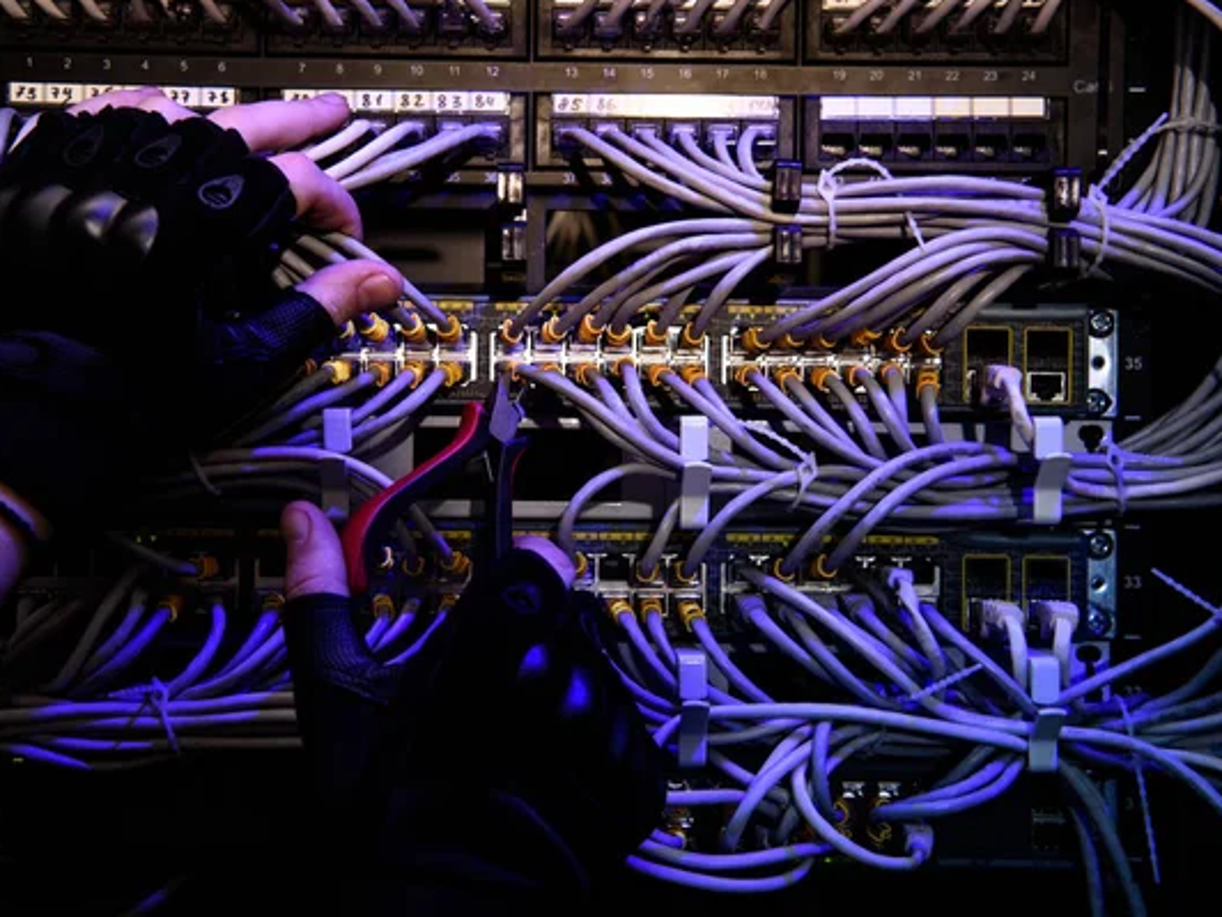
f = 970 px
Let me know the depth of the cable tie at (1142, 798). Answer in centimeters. 40.0 cm
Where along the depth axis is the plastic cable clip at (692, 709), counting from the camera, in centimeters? 37.8 cm
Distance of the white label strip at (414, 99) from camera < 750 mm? yes
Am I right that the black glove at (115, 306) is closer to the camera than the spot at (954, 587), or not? yes
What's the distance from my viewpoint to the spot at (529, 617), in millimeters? 342 mm
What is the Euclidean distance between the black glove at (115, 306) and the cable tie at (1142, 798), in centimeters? 44.1 cm
